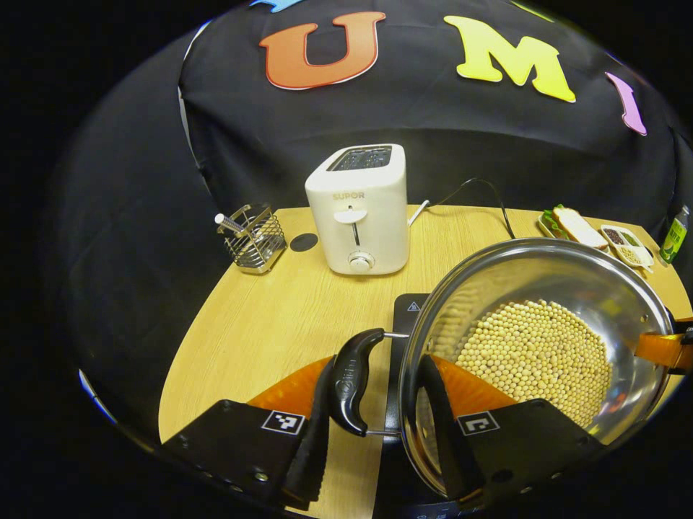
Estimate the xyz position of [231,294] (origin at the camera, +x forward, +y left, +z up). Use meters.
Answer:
(0.330, 0.185, -0.060)

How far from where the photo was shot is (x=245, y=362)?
237mm

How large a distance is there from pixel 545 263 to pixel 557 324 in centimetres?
7.7

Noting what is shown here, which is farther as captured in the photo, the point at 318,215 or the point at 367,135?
the point at 367,135

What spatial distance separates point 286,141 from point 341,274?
379 millimetres

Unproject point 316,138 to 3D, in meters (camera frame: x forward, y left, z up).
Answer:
(0.443, 0.078, 0.302)

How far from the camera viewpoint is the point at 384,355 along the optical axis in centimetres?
20.8

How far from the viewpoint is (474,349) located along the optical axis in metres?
0.16

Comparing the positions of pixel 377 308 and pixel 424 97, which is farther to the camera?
pixel 424 97

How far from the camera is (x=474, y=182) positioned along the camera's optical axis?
0.44 m

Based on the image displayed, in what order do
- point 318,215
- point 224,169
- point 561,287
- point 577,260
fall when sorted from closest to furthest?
point 577,260
point 561,287
point 318,215
point 224,169

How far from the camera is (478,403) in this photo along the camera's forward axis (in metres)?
0.07

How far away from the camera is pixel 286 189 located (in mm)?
545

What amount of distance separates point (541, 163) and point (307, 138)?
21.76 inches

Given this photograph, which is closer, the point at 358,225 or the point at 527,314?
the point at 527,314

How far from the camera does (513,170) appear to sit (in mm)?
391

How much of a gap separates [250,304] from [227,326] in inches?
2.07

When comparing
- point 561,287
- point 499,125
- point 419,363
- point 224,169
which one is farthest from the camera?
point 224,169

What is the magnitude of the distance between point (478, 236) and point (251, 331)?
0.39 metres

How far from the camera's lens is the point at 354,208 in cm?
24.0

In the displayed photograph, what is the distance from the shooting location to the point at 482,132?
0.36 metres

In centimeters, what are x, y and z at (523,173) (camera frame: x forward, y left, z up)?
(38.7, -40.2, 23.9)

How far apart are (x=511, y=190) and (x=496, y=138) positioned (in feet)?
0.50
